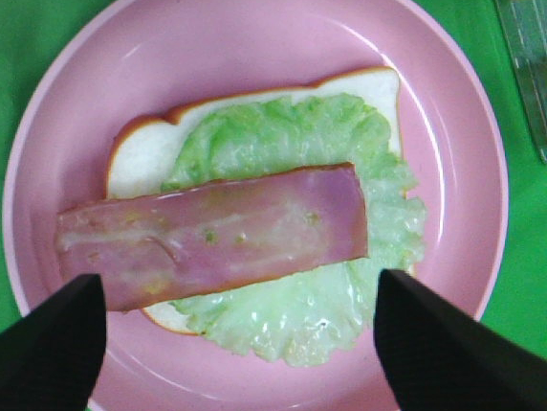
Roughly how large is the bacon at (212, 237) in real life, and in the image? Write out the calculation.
Real size ≈ 12.6 cm
Endpoints: (60, 265), (364, 210)
Apparent size = √((364 − 60)² + (265 − 210)²) = 309 px
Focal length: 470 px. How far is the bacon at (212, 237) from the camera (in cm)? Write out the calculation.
Distance from the camera = focal length × real size ÷ apparent size = 470 × 12.6 ÷ 309 = 19.2 cm
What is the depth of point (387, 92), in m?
0.20
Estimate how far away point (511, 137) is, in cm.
24.8
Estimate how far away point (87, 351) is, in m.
0.11
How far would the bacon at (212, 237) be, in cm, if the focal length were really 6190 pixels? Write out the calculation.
Distance from the camera = focal length × real size ÷ apparent size = 6190 × 12.6 ÷ 309 = 252.4 cm
